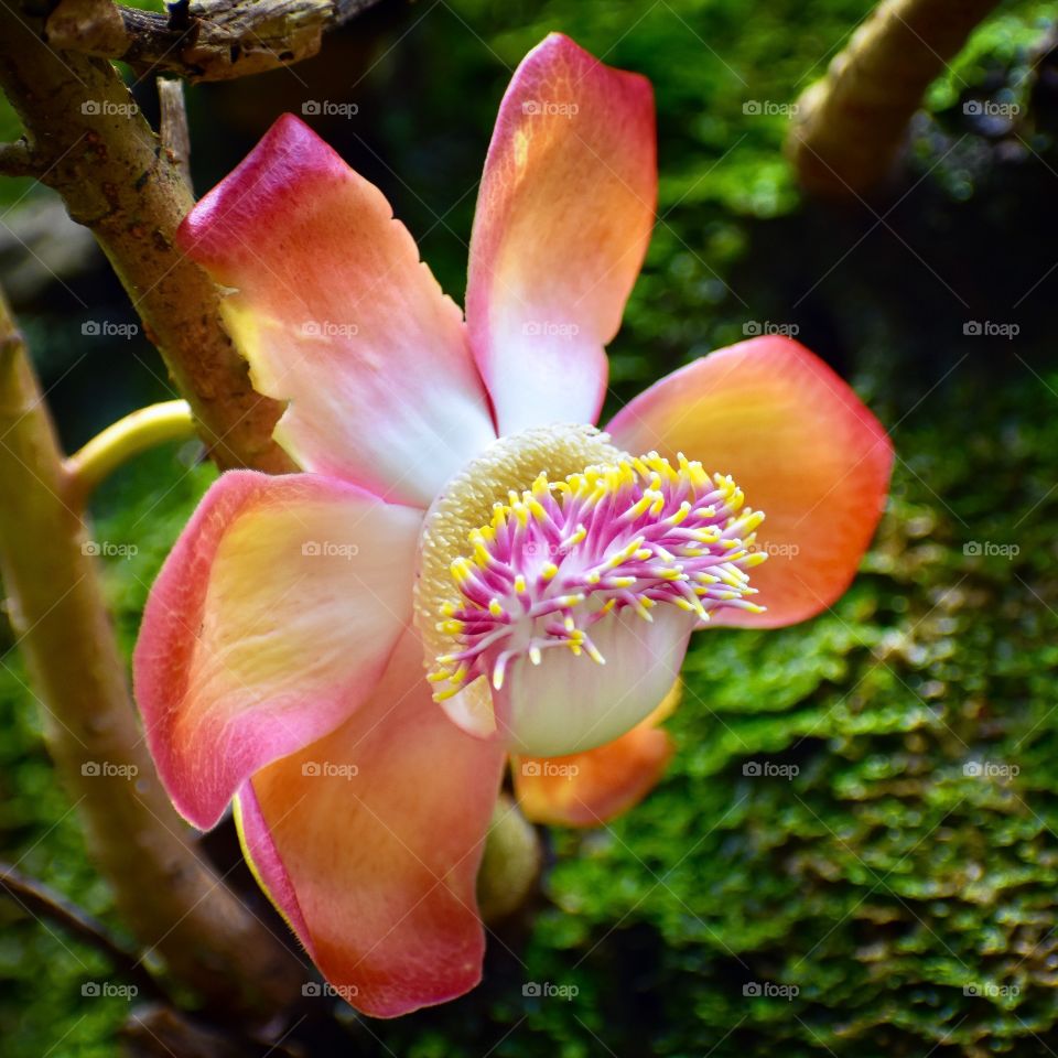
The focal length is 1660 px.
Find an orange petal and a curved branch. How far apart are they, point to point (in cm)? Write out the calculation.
Orange petal: at (559, 231), depth ≈ 18.7 cm
Curved branch: at (126, 444), depth ≈ 19.7 cm
Gap in the image plane ≈ 5.7 cm
Depth gap = 19.7 − 18.7 = 1.0 cm
Total distance = √(gap in the image plane² + depth gap²) = √(5.7² + 1.0²) = 5.8 cm
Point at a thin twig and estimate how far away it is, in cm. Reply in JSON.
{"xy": [174, 126], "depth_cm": 18.6}
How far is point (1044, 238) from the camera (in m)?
0.25
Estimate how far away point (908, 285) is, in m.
0.26
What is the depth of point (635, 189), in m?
0.19
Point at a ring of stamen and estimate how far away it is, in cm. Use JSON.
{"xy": [591, 561], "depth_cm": 17.2}
